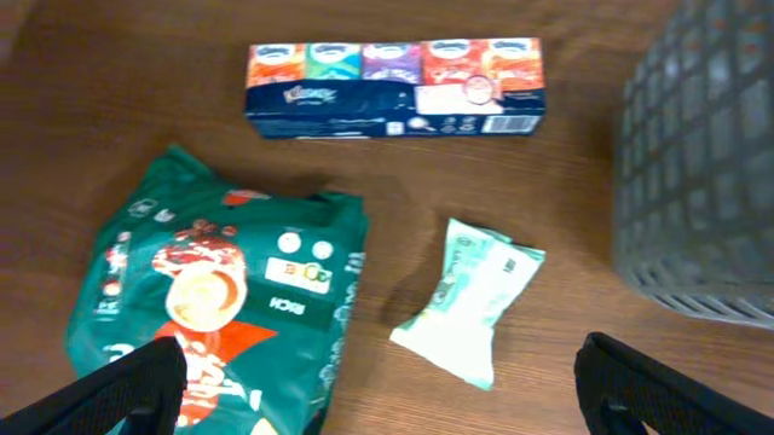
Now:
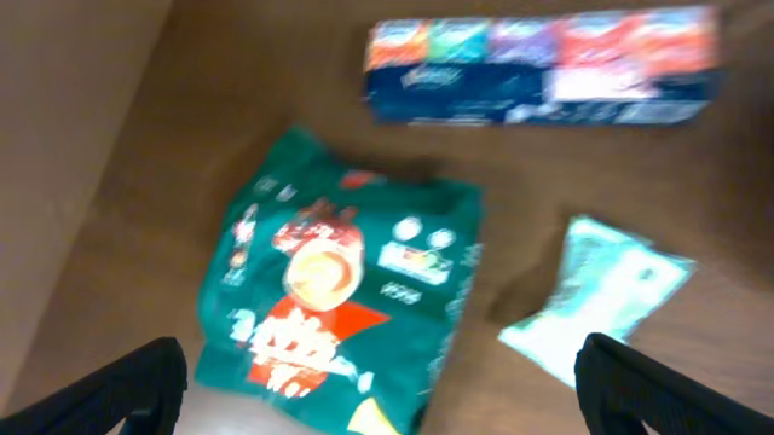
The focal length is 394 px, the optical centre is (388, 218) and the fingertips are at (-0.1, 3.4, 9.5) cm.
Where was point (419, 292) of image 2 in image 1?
[302, 305]
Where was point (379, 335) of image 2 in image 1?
[266, 351]
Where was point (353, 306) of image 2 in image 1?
[239, 325]
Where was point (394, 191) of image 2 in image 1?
[275, 207]
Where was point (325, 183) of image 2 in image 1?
[204, 203]
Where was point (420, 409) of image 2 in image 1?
[316, 418]
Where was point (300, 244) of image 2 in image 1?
[181, 267]
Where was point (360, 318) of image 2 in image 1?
[247, 336]
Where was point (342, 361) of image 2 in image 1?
[230, 383]
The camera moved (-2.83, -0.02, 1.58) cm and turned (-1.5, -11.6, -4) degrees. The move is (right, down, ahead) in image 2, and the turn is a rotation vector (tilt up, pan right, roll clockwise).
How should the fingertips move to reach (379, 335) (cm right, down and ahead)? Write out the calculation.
Match in image 1: (266, 351)
Lens distortion: small
Corrected for the turn = (266, 351) rotated by (1.5, 11.6, 4) degrees = (342, 329)
Shift in x = 342 - 379 = -37 px
Pixels from centre = 342 - 388 = -46 px
Depth = (focal length · move right - pixels from centre · move ahead) / shift = (394 · (-2.83) - (-46) · 1.58) / (-37) = (-1115.02 - (-72.68)) / (-37) = -1042.34 / (-37) = 28.2 cm
Right of the camera = (x - centre x) · depth / focal length = (379 - 388) · 28.2 / 394 = -0.6 cm
Down from the camera = (y - centre y) · depth / focal length = (335 - 218) · 28.2 / 394 = 8.4 cm
Offset = (right, down, depth) - fingertips = (-0.6, 8.4, 28.2) - (-0.1, 3.4, 9.5) = (-0.5, 5.0, 18.7) cm
Would closing now pinch that exact spot? no
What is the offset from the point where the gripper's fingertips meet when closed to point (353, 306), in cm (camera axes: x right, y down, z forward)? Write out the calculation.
Match in image 1: (239, 325)
Lens distortion: small
Corrected for the turn = (239, 325) rotated by (1.5, 11.6, 4) degrees = (319, 301)
Shift in x = 319 - 353 = -34 px
Pixels from centre = 319 - 388 = -69 px
Depth = (focal length · move right - pixels from centre · move ahead) / shift = (394 · (-2.83) - (-69) · 1.58) / (-34) = (-1115.02 - (-109.02)) / (-34) = -1006 / (-34) = 29.6 cm
Right of the camera = (x - centre x) · depth / focal length = (353 - 388) · 29.6 / 394 = -2.6 cm
Down from the camera = (y - centre y) · depth / focal length = (306 - 218) · 29.6 / 394 = 6.6 cm
Offset = (right, down, depth) - fingertips = (-2.6, 6.6, 29.6) - (-0.1, 3.4, 9.5) = (-2.5, 3.2, 20.1) cm
Would closing now pinch that exact spot? no
